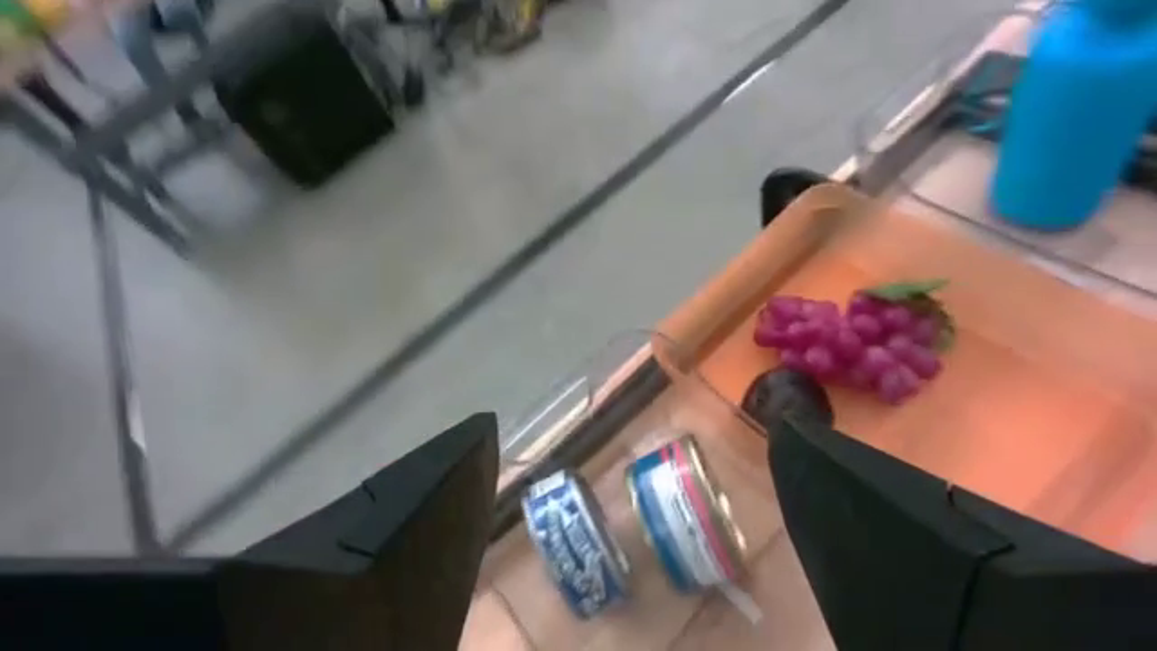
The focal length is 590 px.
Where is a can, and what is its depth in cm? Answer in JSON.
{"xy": [584, 557], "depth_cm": 30.7}
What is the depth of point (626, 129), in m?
2.058
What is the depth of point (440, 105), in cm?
255.9
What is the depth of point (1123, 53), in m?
0.310
